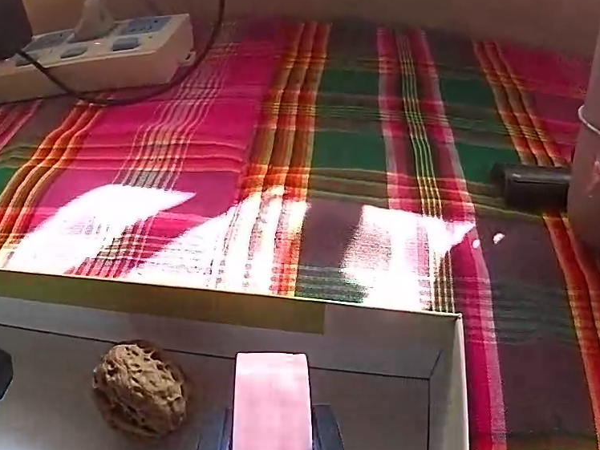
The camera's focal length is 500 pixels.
How far is the walnut from me, looking through this camera? Reply in plain English. -> Its depth is about 128mm.
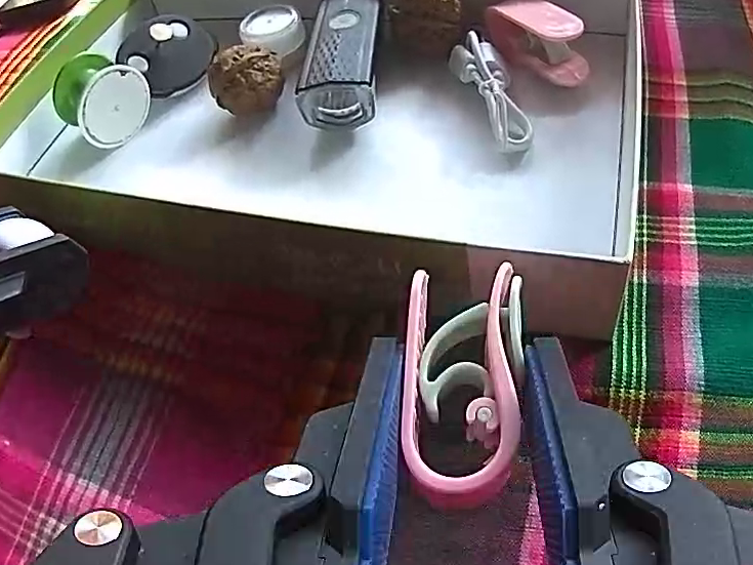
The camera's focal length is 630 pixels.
How far is the pink clip at x=533, y=32 from me, looking through this camera? Reply in plain English. -> Its depth is about 219mm.
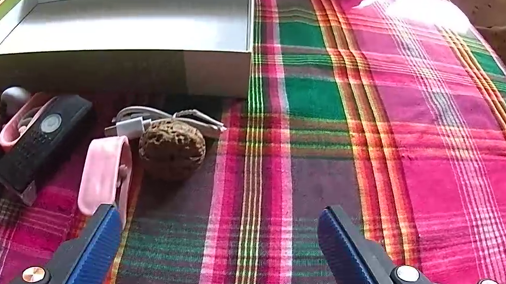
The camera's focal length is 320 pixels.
How far is the box at x=168, y=27 from me, looking through this camera? Reply in plain English. -> Its depth is about 250mm.
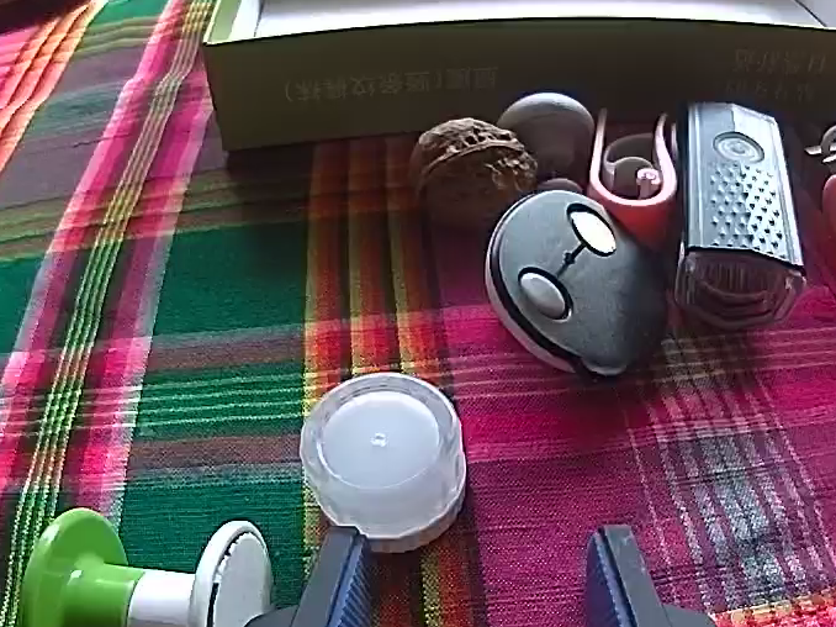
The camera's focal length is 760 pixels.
How far is the white cap from me, looking through this camera? Reply in plain English. -> Its depth is about 124mm.
